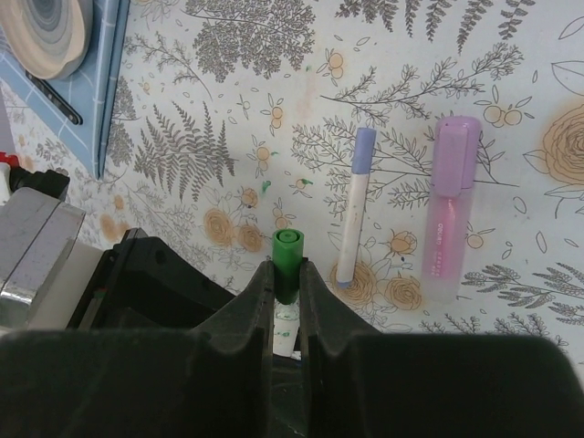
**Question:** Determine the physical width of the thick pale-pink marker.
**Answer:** 2.4cm

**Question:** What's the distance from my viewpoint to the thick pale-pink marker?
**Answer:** 19.7cm

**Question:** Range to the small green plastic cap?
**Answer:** 13.3cm

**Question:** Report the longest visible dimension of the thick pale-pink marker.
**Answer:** 11.6cm

